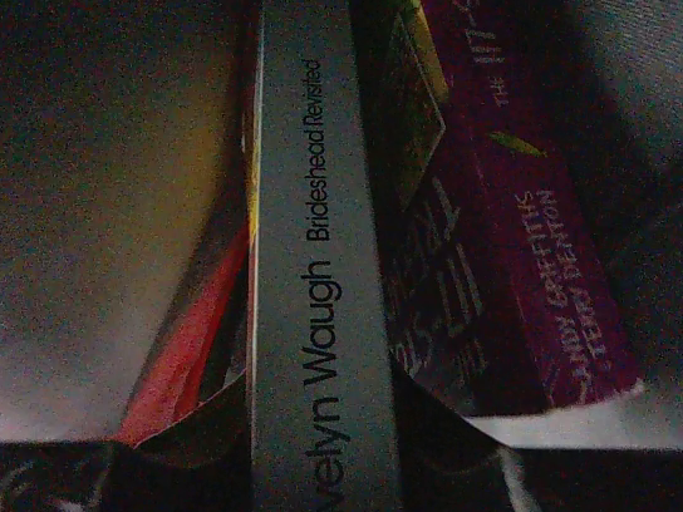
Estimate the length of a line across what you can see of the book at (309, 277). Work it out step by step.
Physical span ≈ 2.1 cm
Opposite edges: (252, 279), (378, 276)
Apparent span = √((378 - 252)² + (279 - 276)²) = 126 px
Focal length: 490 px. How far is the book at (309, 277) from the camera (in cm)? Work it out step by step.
Depth = focal length × physical span / apparent span = 490 × 2.1 / 126 = 8.2 cm
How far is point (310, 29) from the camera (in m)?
0.108
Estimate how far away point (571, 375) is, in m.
0.095
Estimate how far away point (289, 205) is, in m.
0.088
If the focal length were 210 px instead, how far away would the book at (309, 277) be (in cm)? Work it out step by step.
Depth = focal length × physical span / apparent span = 210 × 2.1 / 126 = 3.5 cm
